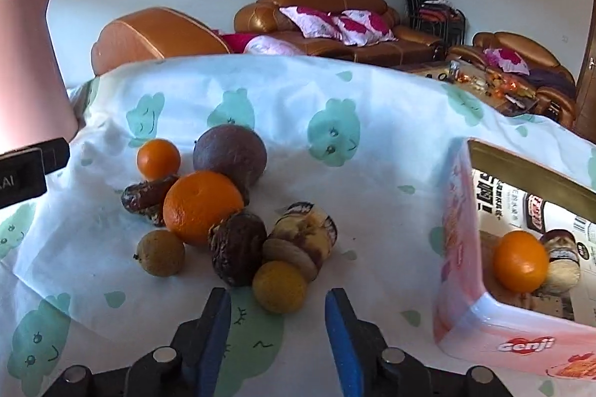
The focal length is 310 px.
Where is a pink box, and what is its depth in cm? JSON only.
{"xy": [522, 336], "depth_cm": 9.7}
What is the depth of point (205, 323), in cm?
9.1
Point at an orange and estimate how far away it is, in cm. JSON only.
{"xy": [521, 261], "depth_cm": 13.3}
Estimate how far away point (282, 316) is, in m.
0.148
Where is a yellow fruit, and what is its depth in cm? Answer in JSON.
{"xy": [280, 287], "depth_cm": 14.0}
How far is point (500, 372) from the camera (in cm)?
11.4
